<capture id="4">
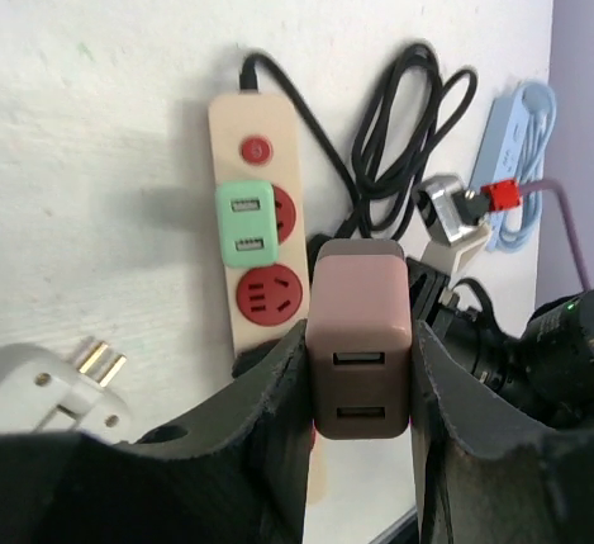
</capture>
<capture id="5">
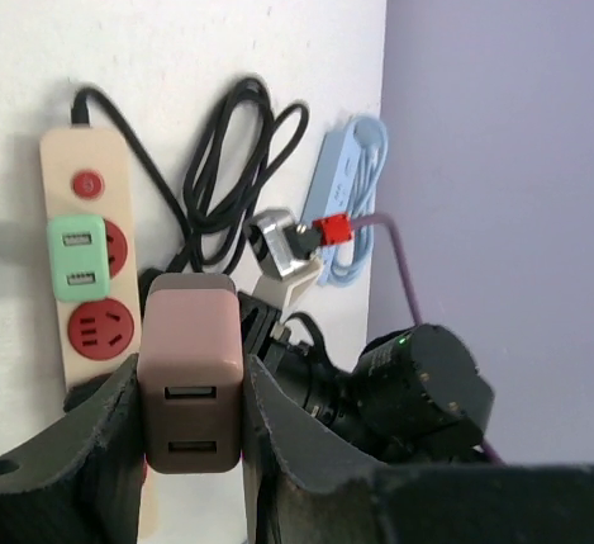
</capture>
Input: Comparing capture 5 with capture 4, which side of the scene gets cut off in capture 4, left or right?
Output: right
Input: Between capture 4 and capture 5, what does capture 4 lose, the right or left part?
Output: right
